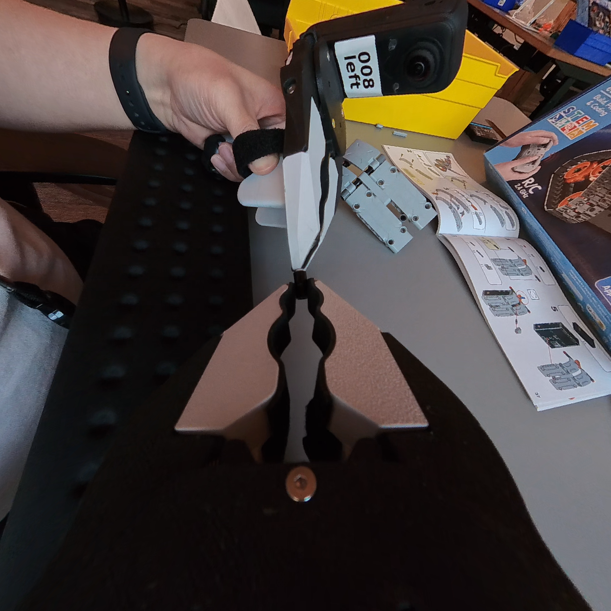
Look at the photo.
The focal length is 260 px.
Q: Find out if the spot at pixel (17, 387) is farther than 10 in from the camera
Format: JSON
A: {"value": false}
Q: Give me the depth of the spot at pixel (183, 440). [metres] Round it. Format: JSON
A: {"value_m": 0.06}
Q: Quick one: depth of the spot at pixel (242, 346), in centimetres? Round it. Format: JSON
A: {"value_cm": 9}
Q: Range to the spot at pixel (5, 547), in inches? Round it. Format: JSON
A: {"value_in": 4}
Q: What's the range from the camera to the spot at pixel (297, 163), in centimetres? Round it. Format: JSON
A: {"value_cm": 14}
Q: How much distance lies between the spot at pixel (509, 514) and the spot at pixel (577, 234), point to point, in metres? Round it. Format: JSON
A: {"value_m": 0.33}
